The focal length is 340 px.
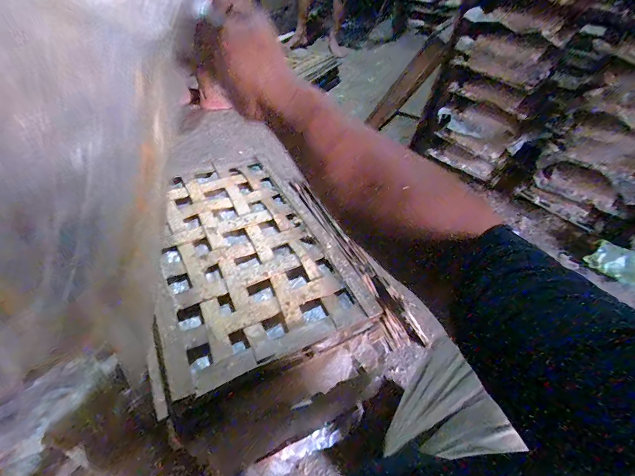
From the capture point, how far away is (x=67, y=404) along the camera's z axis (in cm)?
82.6

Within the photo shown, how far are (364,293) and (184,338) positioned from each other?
28.8 centimetres

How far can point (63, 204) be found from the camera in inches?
16.76

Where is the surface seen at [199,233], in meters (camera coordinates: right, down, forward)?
(-0.223, -0.008, 0.639)

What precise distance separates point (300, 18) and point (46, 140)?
312 millimetres

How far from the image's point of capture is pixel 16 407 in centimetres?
78.4

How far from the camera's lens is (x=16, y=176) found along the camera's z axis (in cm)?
37.6

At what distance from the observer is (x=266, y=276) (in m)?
0.585

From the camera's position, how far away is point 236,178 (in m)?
0.769

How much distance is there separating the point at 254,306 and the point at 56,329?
10.64 inches

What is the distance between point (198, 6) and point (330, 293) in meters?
0.427

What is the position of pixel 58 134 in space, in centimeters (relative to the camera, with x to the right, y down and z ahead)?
(-29.3, -11.7, 38.2)

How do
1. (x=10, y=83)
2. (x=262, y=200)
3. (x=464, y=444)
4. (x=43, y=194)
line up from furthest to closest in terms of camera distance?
(x=262, y=200), (x=464, y=444), (x=43, y=194), (x=10, y=83)

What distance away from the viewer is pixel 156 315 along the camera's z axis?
505 millimetres

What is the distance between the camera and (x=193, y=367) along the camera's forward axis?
476 mm

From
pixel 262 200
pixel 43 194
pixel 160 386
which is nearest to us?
pixel 43 194

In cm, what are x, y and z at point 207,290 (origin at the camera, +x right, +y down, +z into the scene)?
(-18.0, 8.7, 55.5)

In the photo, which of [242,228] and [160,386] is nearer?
[160,386]

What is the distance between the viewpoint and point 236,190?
2.462 ft

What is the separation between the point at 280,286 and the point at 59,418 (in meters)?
0.689

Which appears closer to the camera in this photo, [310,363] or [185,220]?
[310,363]

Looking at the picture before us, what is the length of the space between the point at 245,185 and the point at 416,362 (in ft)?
2.297

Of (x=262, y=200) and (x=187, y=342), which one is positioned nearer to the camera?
(x=187, y=342)
